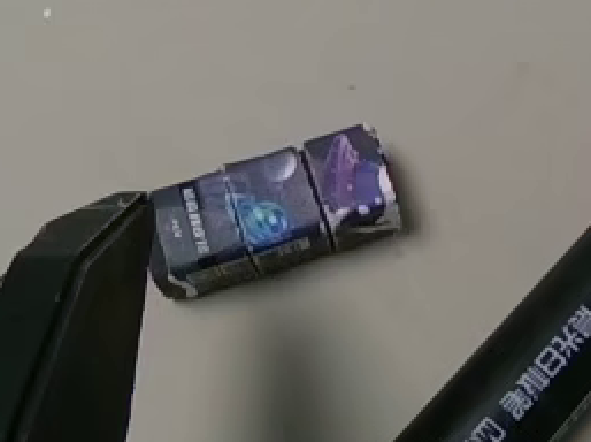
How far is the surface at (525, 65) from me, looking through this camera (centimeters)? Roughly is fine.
That's 17 centimeters.
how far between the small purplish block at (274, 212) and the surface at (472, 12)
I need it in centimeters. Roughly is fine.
Roughly 6 centimeters.
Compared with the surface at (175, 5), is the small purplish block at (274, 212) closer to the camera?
Yes
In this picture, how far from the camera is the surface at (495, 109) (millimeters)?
The depth is 168 millimeters.
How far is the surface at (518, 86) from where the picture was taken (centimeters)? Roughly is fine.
Somewhere near 17 centimeters.
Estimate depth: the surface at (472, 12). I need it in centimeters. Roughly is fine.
Depth: 18 centimeters.
